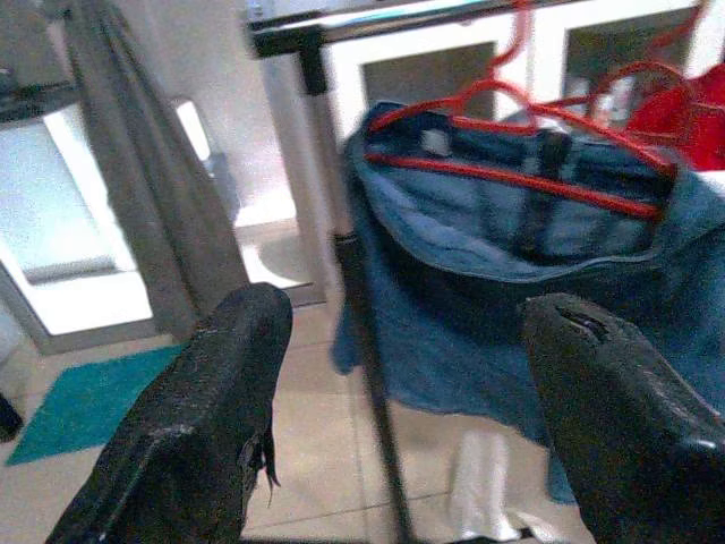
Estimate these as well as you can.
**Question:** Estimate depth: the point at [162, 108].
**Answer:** about 97.3 cm

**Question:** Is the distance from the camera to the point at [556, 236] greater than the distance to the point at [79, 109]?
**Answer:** no

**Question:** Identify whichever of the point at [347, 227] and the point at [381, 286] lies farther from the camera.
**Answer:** the point at [381, 286]

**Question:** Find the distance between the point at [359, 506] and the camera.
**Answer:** about 93.3 cm

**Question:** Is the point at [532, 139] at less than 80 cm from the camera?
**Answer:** yes

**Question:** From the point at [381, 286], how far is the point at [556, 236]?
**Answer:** about 16.7 cm

